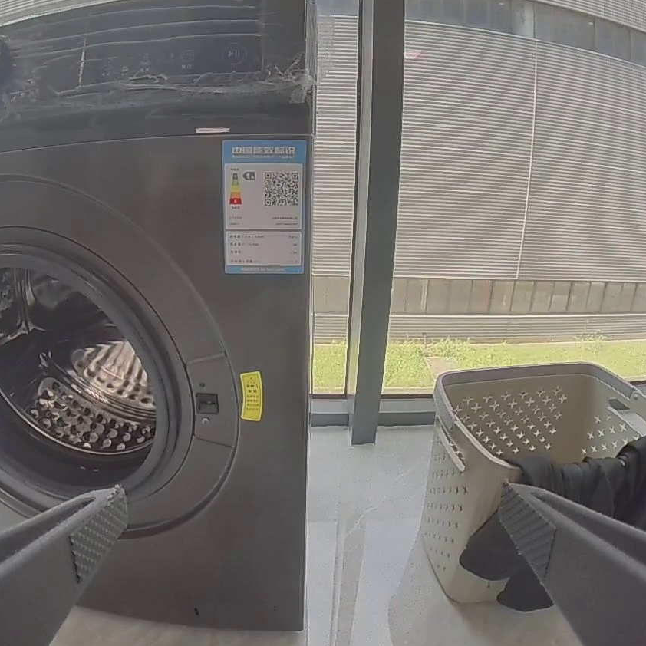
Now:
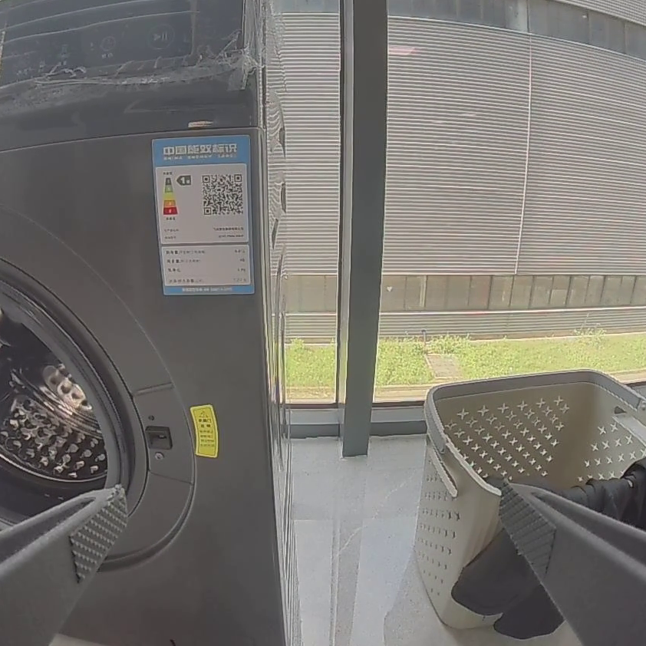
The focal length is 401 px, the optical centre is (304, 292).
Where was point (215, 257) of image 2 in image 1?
[272, 241]
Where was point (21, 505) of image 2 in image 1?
[60, 477]
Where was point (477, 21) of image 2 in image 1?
[484, 26]
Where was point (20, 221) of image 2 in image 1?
[93, 205]
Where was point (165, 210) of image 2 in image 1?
[231, 200]
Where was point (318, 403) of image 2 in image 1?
[328, 394]
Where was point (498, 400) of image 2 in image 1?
[501, 388]
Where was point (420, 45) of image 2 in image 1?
[428, 49]
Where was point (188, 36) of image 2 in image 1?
[257, 54]
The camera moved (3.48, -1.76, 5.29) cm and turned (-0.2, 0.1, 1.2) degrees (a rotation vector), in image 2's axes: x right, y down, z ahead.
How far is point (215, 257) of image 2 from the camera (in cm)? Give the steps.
In image 1: (272, 241)
Lens distortion: small
Corrected for the turn = (272, 241) rotated by (0.2, -0.1, -1.2) degrees = (270, 240)
Parallax in x = 270 − 215 = 55 px
Pixels from centre = 270 − 304 = -34 px
Depth = (focal length × move right − pixels from centre × move ahead) ÷ parallax = (401 × 3.48 − (-34) × 5.29) ÷ 55 = (1395.48 − (-179.86)) ÷ 55 = 1575.34 ÷ 55 = 28.6 cm
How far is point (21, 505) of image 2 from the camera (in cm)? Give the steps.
In image 1: (60, 477)
Lens distortion: too large to triangulate
Depth ≈ 40.6 cm
